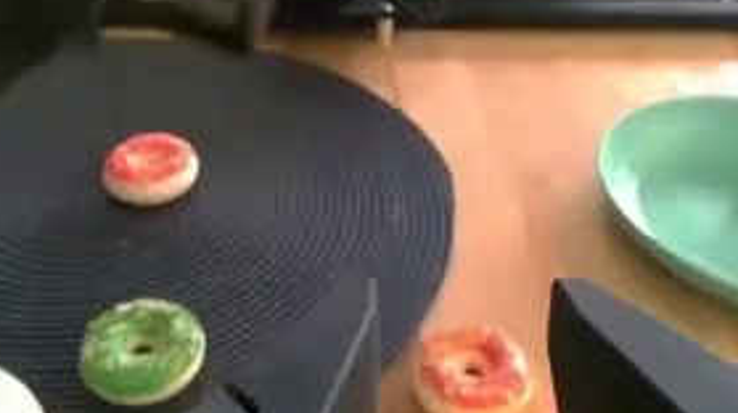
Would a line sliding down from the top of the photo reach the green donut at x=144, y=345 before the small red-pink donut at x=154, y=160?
No
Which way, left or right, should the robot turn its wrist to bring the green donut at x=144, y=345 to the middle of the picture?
Left
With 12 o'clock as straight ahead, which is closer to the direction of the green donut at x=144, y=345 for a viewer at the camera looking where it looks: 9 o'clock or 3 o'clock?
9 o'clock
